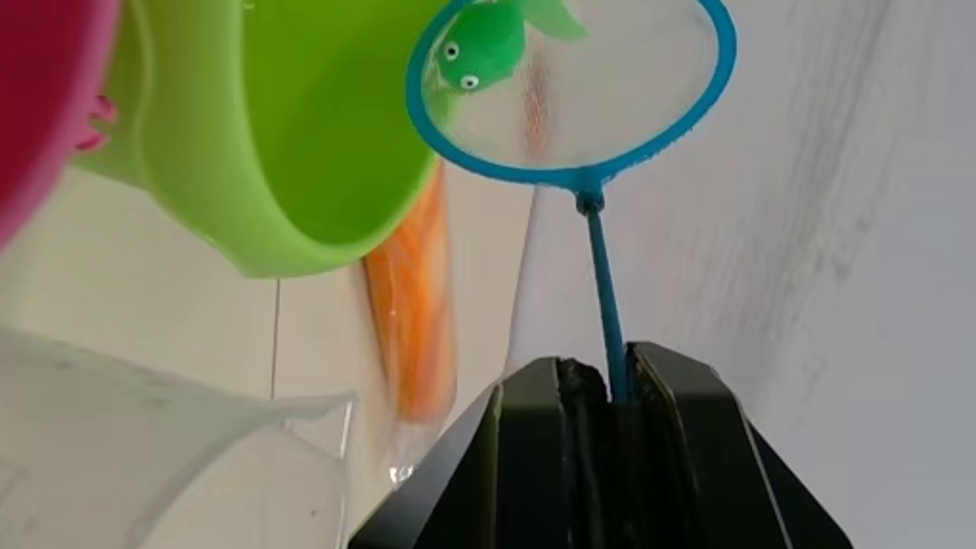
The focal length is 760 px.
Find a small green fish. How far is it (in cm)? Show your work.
Pixel: (483, 46)
Edge pixels: (476, 2), (584, 36)
Apparent size = sqrt((584 - 476)^2 + (36 - 2)^2) = 113 px
Real size ≈ 2.9 cm
Distance from the camera = focal length * real size / apparent size = 760 * 2.9 / 113 = 19.5 cm
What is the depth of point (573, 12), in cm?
18.7
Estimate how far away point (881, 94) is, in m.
0.60
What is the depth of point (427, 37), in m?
0.19
